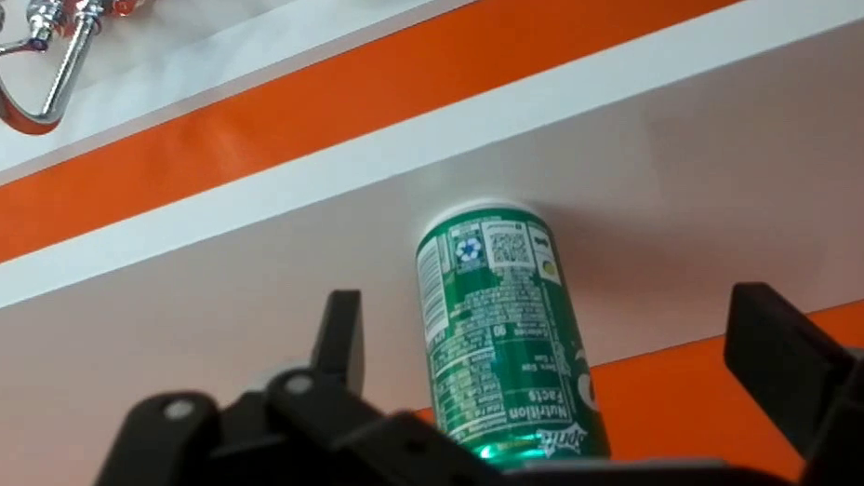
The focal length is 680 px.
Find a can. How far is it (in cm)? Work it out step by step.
Location: (505, 329)
Edges: (427, 359), (576, 322)
Apparent span = √((576 - 427)² + (359 - 322)²) = 154 px
True span ≈ 5.4 cm
Distance from the camera = focal length · true span / apparent span = 680 · 5.4 / 154 = 23.8 cm
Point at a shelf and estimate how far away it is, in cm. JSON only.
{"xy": [698, 161], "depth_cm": 25.6}
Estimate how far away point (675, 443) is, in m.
0.362
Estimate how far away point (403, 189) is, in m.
0.254
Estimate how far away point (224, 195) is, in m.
0.272
